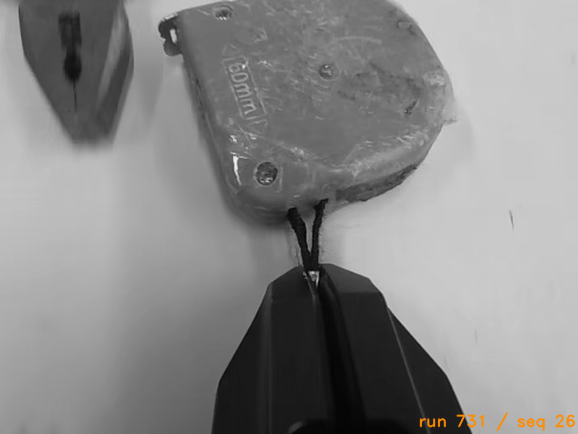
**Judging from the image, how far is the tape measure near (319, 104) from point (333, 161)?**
1.5cm

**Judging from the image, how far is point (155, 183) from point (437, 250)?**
6.9cm

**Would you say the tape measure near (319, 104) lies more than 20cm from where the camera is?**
no

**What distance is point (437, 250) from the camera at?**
10.8cm

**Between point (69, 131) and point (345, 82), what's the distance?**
6.8cm

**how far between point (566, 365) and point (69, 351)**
10.4cm

